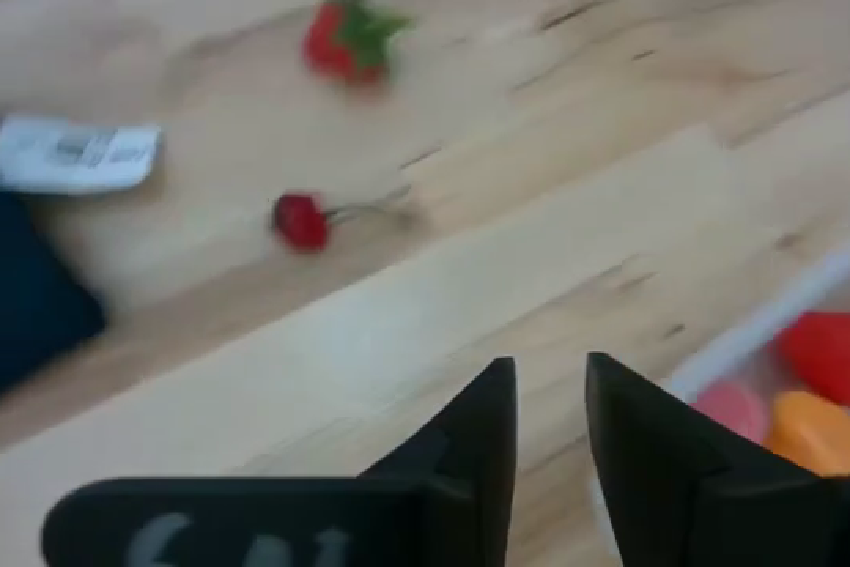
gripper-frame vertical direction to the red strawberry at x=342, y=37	up
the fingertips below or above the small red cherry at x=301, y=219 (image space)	below
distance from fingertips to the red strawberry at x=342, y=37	16.9 centimeters
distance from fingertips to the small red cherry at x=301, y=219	12.9 centimeters
